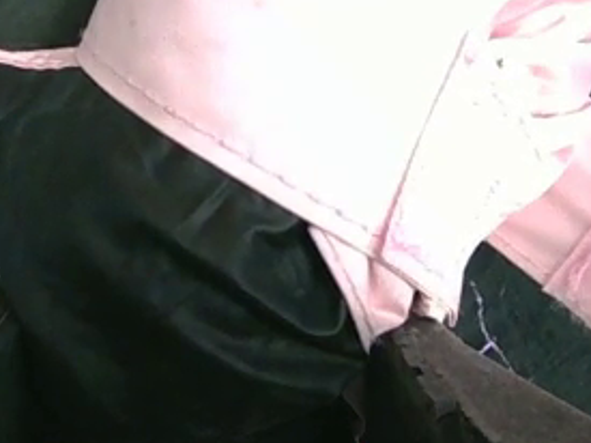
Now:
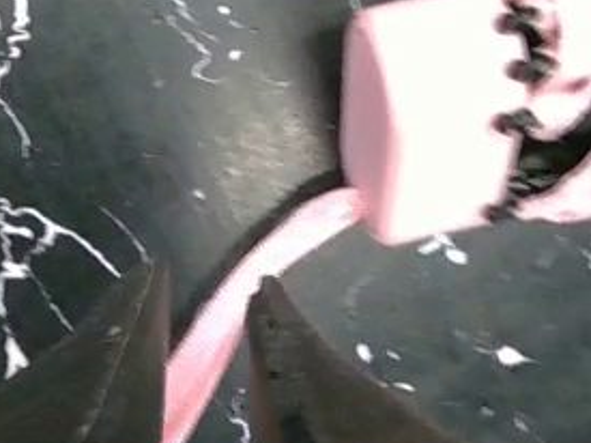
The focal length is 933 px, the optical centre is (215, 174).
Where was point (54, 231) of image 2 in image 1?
out of view
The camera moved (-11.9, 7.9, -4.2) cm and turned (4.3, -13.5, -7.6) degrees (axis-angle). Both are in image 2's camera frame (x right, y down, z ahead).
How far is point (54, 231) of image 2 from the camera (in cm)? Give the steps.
Match in image 1: out of view, so can't triangulate
Estimated depth ≈ 19.2 cm
